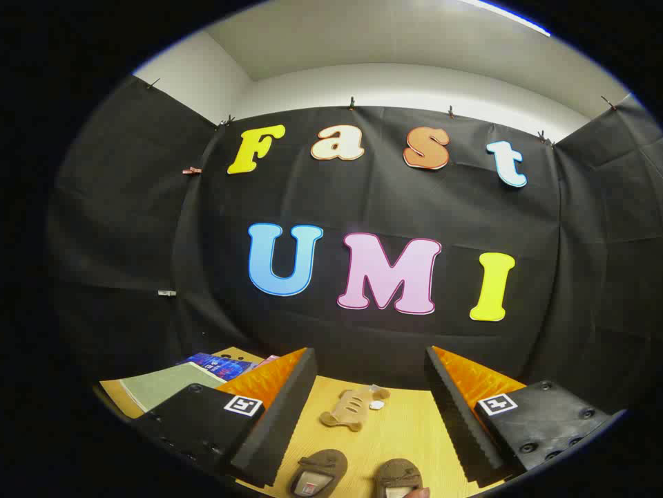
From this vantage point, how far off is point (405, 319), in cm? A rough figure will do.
Looks like 77 cm.
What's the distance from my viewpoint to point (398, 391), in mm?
I'd estimate 617 mm.
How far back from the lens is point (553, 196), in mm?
About 617 mm.
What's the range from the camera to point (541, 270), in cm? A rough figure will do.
Roughly 63 cm.
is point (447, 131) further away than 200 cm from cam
no
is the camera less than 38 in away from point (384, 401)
yes
